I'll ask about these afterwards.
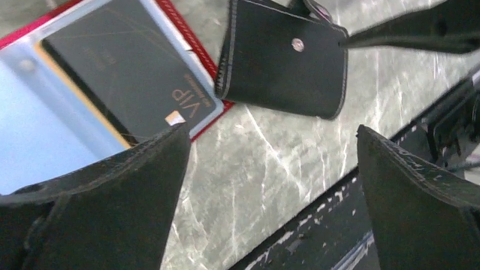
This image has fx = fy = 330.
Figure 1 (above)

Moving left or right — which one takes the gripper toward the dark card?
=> left
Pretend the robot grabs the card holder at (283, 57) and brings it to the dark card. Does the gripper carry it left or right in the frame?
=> left
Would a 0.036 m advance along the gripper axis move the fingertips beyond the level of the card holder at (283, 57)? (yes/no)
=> no
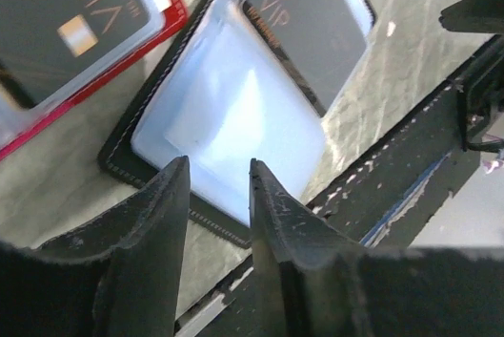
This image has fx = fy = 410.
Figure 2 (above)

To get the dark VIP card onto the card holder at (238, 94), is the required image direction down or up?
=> down
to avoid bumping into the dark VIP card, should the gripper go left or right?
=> left
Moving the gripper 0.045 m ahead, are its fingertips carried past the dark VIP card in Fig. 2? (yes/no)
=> no
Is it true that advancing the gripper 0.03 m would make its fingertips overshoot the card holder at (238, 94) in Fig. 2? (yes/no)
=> no
